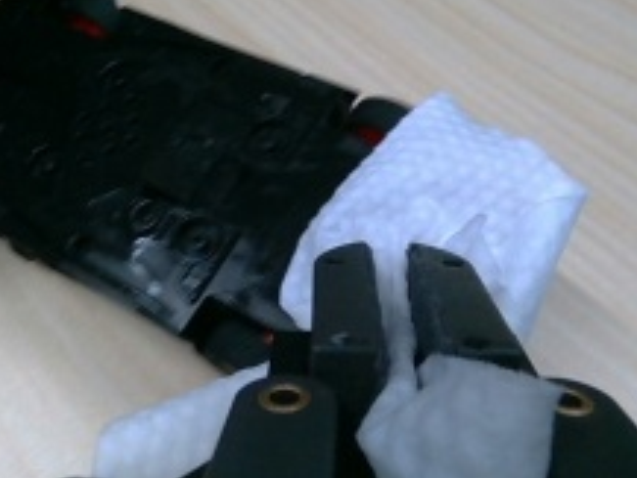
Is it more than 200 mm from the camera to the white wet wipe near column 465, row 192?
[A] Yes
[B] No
[B]
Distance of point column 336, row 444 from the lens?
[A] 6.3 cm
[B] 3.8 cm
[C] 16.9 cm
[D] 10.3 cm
[A]
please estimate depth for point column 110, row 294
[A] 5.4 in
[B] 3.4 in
[A]
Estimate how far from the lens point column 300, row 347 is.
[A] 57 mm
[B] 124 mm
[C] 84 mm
[C]
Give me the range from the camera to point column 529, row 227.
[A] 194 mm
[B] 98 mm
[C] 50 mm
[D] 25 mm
[B]
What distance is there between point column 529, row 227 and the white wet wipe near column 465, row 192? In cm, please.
1.3 cm.
